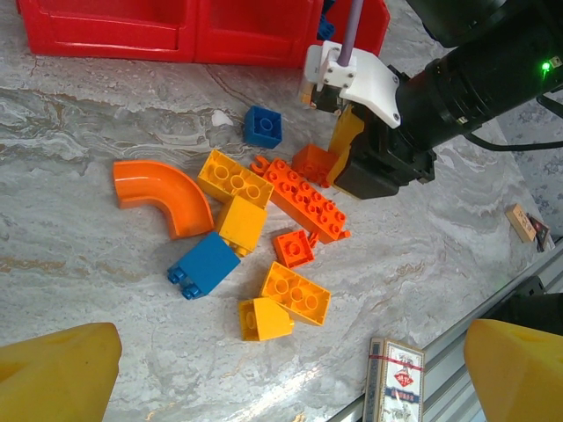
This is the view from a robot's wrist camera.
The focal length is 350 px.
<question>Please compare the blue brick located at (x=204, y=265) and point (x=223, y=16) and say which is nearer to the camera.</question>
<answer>blue brick located at (x=204, y=265)</answer>
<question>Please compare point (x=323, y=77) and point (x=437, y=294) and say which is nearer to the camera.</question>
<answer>point (x=323, y=77)</answer>
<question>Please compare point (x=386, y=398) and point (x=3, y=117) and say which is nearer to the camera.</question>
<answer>point (x=3, y=117)</answer>
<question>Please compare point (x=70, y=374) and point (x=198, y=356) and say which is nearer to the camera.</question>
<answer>point (x=70, y=374)</answer>
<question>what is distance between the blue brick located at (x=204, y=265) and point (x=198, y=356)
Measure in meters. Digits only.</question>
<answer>0.071</answer>
